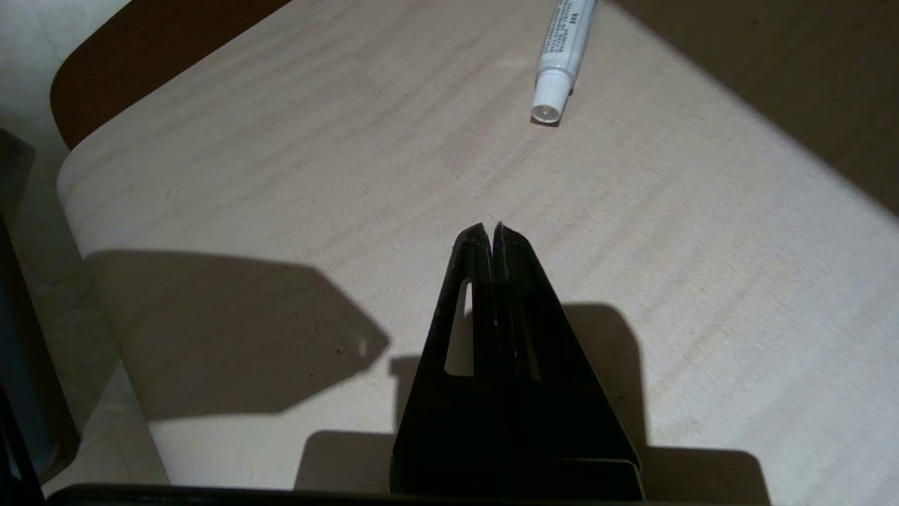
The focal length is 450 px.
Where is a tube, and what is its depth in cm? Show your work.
Location: (559, 64)
Edges: (540, 54), (580, 65)
Span in pixels = sqrt((580 - 540)**2 + (65 - 54)**2) = 41 px
Real span ~ 1.2 cm
Distance from the camera = focal length * real span / span in pixels = 450 * 1.2 / 41 = 13.2 cm
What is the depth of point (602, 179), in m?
0.128
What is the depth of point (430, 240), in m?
0.129
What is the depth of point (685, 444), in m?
0.102
